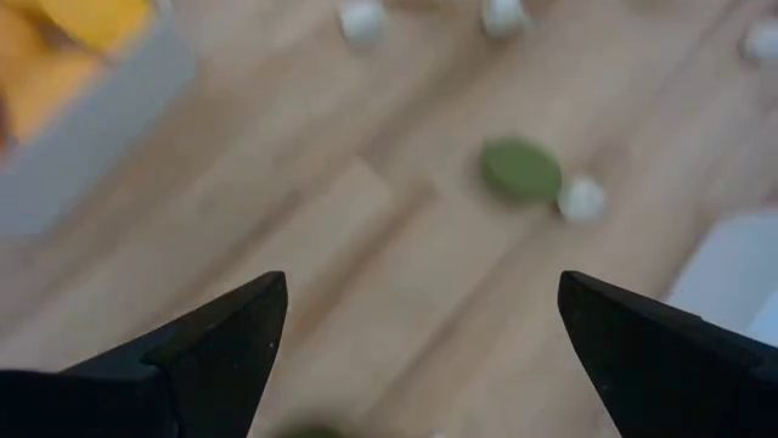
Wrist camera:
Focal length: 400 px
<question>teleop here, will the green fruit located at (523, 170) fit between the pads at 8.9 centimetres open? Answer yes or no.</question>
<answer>yes</answer>
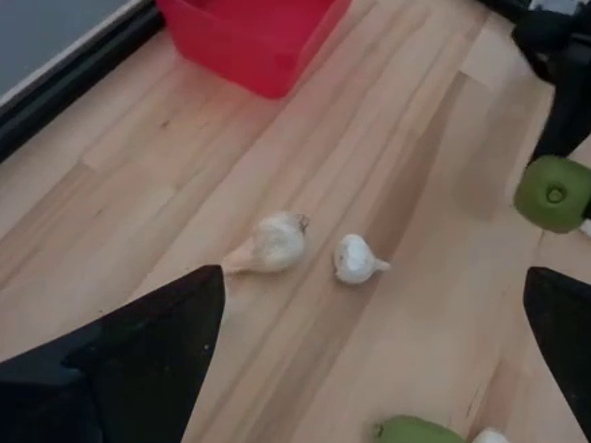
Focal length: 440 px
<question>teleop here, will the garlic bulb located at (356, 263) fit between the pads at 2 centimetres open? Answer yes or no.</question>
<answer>no</answer>
